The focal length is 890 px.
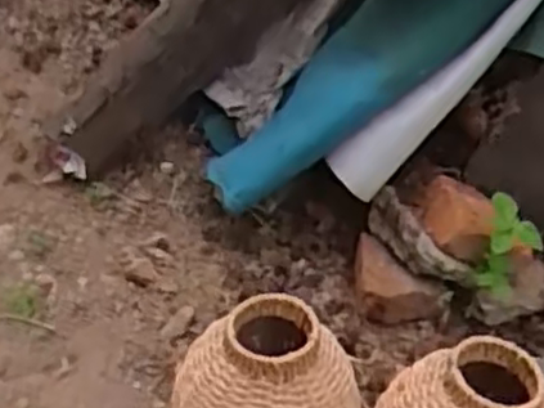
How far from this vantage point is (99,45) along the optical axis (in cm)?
166.9

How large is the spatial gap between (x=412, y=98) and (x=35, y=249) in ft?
1.826

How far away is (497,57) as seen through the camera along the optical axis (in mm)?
1144

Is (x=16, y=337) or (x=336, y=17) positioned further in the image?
(x=336, y=17)

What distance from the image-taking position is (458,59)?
1170 mm

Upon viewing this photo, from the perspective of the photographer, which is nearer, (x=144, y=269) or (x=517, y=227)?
(x=517, y=227)

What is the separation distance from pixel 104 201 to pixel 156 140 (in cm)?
15.8

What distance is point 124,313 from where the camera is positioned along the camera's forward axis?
1170 millimetres

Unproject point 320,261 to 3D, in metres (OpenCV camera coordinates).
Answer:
(0.070, 0.083, 1.283)

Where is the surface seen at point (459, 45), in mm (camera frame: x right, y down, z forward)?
(248, -209, 1177)

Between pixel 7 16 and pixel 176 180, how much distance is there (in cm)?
63.4

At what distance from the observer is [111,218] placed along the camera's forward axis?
4.288 feet

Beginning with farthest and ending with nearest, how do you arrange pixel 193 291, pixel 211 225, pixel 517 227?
pixel 211 225, pixel 193 291, pixel 517 227

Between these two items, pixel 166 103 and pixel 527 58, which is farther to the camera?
pixel 166 103

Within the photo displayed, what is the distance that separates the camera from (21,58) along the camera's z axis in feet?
5.398

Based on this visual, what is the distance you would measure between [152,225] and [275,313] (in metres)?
0.494

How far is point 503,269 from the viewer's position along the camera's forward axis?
47.51 inches

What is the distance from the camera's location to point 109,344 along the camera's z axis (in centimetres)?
111.5

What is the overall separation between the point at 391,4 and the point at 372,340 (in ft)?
1.456

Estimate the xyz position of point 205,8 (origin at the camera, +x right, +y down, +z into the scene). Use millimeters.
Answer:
(-92, -269, 1213)

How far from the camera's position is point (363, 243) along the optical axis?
1.246 m

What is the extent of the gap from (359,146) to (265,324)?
0.439m

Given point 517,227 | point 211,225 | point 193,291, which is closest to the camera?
point 517,227
